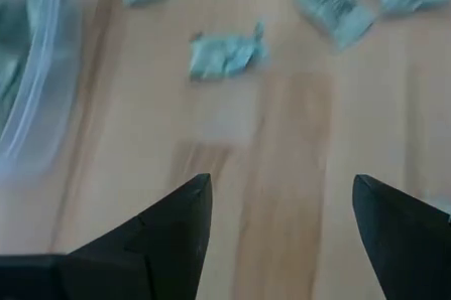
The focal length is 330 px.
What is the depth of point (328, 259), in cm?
17.0
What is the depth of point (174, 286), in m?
0.070
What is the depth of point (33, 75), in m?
0.151
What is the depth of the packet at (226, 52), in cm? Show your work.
True size ≈ 4.3 cm
Edges: (191, 59), (264, 46)
Size in pixels = √((264 - 191)² + (59 - 46)²) = 74 px
Distance = focal length · true size / size in pixels = 330 · 4.3 / 74 = 19.2 cm
